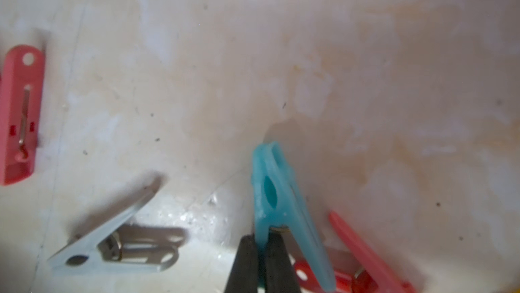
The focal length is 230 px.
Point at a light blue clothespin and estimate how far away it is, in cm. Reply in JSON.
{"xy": [280, 205], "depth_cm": 8.2}
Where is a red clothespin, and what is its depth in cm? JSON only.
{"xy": [1, 106], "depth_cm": 8.8}
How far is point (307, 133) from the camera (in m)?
0.091
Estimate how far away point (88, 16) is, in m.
0.092
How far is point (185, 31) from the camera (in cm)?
8.9
